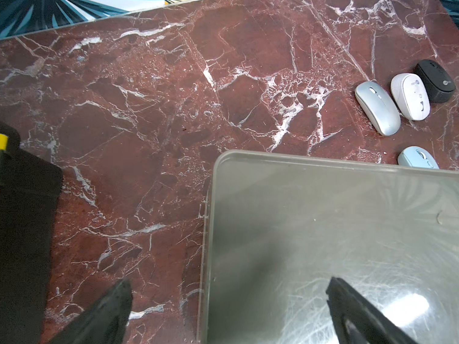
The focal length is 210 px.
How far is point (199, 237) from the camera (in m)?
0.316
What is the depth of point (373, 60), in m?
0.448
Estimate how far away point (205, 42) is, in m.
0.395
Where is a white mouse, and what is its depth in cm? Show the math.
Position in the image: (407, 87)
Opposite edges: (402, 73), (419, 120)
Size in the image = sqrt((419 - 402)^2 + (120 - 73)^2) = 50 px
True size: about 9.6 cm
Distance from the camera = focal length * true size / size in the image = 210 * 9.6 / 50 = 40.3 cm
